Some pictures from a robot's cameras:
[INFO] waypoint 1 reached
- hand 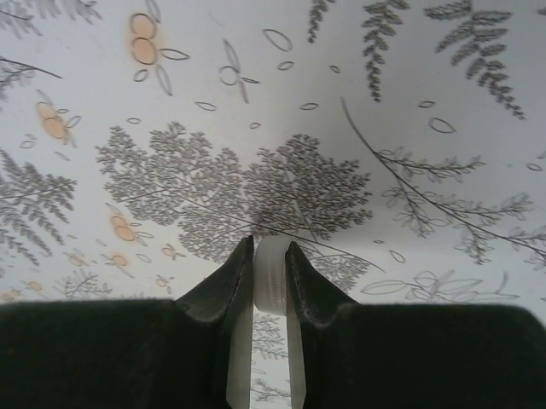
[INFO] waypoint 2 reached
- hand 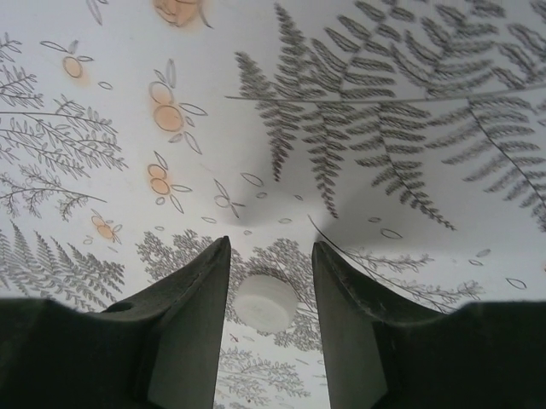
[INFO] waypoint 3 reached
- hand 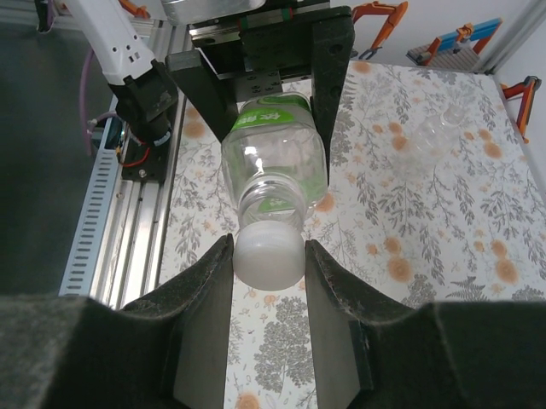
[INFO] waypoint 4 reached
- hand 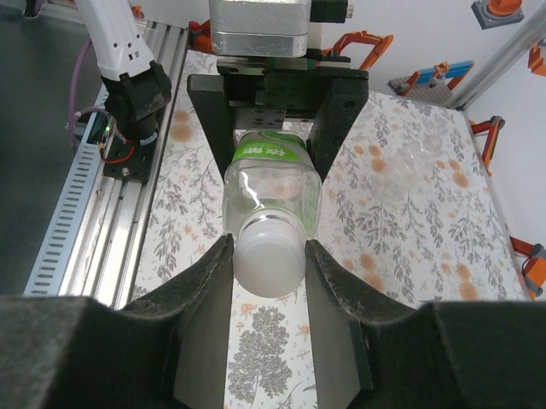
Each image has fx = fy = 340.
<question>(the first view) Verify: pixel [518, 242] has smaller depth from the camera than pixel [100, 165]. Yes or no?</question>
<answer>Yes</answer>
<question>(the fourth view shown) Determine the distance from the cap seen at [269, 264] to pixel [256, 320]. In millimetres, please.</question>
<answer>Approx. 383 millimeters</answer>
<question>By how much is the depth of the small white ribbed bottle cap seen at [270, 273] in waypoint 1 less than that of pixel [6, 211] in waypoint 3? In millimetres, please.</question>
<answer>378 millimeters</answer>
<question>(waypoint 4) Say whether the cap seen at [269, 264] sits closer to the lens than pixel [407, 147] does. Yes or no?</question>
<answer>Yes</answer>
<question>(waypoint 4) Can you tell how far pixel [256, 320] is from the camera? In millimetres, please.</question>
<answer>Approx. 495 millimeters</answer>
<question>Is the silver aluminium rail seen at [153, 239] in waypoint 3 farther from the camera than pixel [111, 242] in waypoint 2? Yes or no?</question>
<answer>Yes</answer>
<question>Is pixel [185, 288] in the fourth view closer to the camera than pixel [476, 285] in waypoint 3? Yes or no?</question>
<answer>Yes</answer>
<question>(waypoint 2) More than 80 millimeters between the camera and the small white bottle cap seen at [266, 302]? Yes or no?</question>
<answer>Yes</answer>
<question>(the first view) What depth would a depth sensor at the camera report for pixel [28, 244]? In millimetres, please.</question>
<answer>Approx. 203 millimeters</answer>
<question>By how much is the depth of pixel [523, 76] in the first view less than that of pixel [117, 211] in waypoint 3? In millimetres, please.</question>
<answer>438 millimeters</answer>
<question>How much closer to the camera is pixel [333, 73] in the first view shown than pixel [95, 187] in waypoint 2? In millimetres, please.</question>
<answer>64 millimeters</answer>
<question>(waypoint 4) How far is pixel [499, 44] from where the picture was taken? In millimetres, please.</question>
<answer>Approx. 780 millimeters</answer>
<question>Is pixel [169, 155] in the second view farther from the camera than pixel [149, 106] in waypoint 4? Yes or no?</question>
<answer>No</answer>
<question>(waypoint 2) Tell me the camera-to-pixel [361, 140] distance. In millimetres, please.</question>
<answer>Approx. 115 millimeters</answer>
